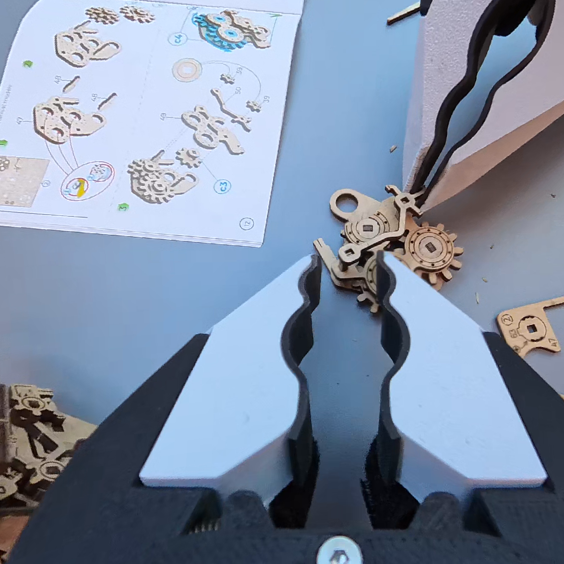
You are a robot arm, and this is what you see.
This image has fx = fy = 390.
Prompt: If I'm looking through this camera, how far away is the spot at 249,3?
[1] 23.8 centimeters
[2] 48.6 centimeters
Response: [1]

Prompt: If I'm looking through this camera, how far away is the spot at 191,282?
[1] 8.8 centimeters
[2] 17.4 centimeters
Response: [2]

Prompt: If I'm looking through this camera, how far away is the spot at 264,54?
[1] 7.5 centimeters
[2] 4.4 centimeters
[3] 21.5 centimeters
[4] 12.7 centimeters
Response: [3]

